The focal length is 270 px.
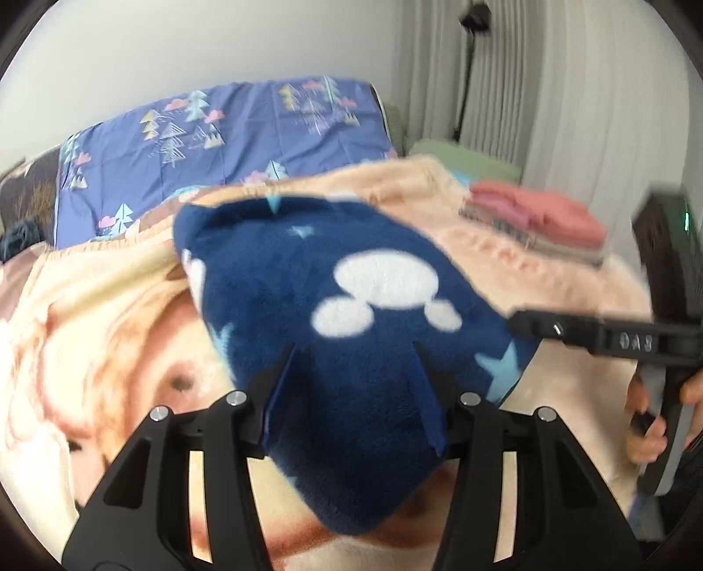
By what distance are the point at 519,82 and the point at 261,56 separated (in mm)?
1132

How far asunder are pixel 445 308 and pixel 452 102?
137.8 centimetres

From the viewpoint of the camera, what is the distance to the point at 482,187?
476 millimetres

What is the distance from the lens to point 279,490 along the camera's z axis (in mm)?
125

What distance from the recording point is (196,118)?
0.763 metres

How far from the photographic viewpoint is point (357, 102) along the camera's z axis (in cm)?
106.6

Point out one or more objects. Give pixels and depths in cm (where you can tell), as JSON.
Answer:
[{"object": "navy fleece garment", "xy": [317, 308], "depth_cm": 16.0}, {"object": "purple tree-print pillow", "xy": [211, 149], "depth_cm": 81.7}, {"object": "peach blanket", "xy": [88, 334]}]

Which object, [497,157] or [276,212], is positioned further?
[497,157]

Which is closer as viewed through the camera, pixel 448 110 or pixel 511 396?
pixel 511 396

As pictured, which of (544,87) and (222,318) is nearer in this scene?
(222,318)

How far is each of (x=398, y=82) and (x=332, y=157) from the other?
82.2 cm

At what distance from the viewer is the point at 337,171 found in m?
0.681

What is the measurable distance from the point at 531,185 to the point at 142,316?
1264 mm

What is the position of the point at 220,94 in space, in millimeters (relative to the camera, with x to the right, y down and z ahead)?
(-518, -735, 785)

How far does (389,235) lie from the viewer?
0.721ft

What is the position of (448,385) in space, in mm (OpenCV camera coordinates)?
(34, 37, 85)

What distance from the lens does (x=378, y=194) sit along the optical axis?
0.631 m

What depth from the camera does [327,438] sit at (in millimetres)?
103
